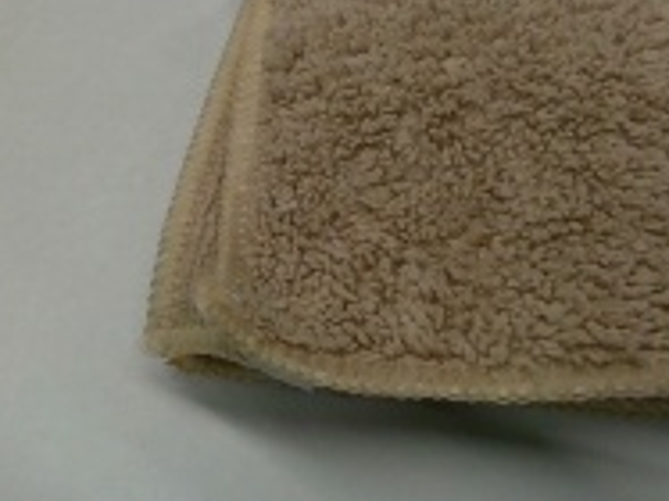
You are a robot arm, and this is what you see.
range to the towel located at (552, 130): 6.0 in
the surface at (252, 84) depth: 6.5 in
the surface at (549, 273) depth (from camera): 5.4 in
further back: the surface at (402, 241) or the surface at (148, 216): The surface at (148, 216)
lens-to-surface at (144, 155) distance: 7.1 in
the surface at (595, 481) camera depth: 5.2 in
